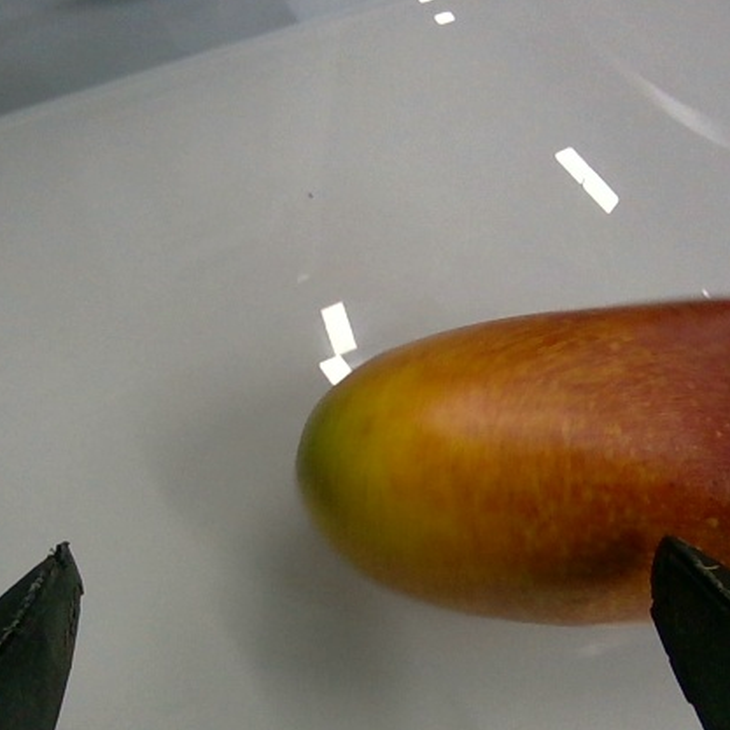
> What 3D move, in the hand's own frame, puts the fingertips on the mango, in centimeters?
You'd move 2.3 centimetres to the right, 0.8 centimetres up and 1.4 centimetres forward.
